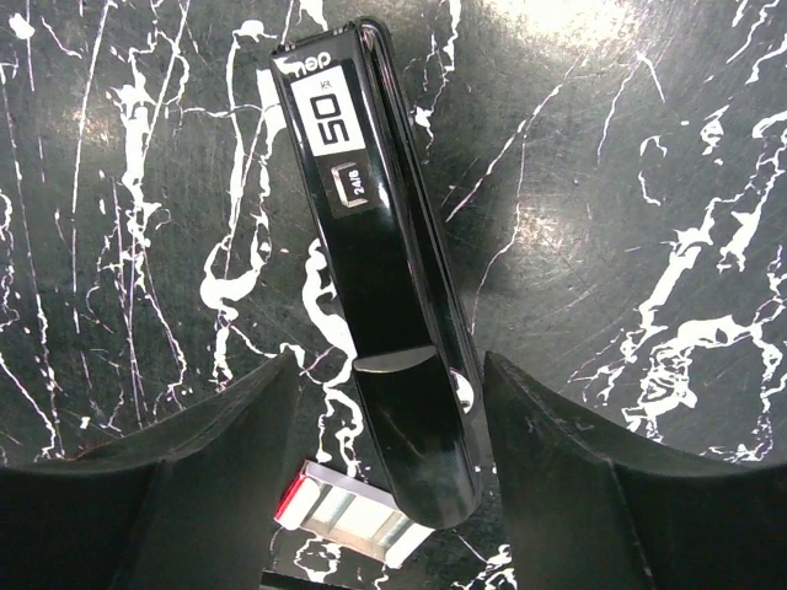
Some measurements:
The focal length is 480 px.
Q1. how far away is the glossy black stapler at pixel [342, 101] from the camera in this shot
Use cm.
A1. 11.6 centimetres

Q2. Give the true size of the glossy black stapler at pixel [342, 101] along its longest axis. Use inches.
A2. 5.6 inches

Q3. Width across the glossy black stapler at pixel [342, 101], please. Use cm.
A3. 3.2 centimetres

